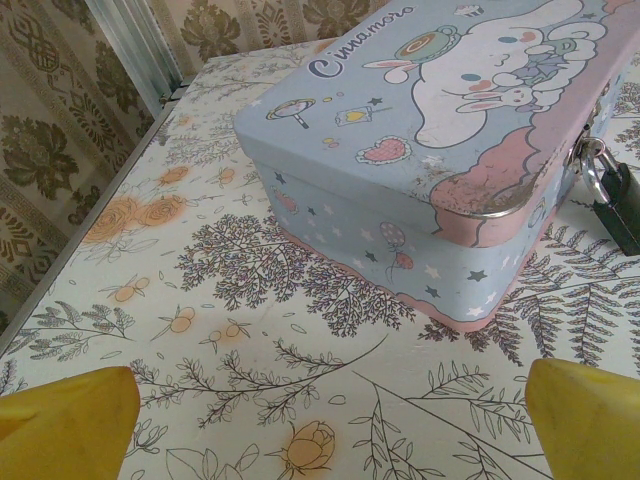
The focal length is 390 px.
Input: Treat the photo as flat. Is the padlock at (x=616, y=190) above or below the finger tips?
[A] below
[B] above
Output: [B]
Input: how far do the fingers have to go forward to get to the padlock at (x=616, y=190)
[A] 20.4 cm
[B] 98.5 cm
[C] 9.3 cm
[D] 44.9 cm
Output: [C]
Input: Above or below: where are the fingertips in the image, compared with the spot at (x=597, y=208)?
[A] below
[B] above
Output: [A]
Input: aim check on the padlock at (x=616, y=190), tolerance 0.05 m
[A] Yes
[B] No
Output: [B]
